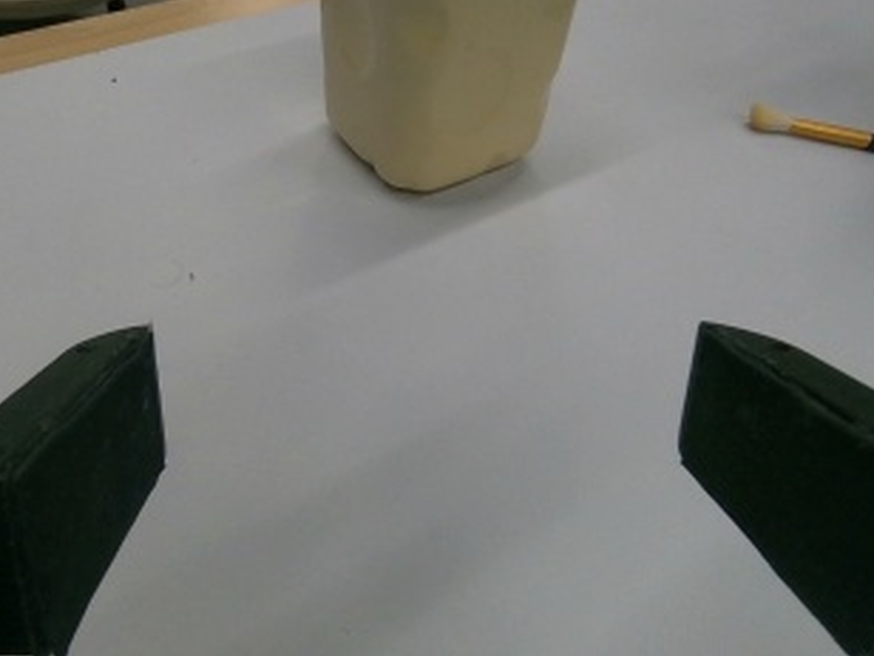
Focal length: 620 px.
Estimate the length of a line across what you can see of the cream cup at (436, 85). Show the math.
Physical size ≈ 9.5 cm
Opposite edges: (324, 85), (549, 85)
Size in the image = 549 - 324 = 225 px
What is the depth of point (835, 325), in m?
0.225
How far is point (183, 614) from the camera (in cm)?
15.9
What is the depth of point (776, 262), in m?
0.246
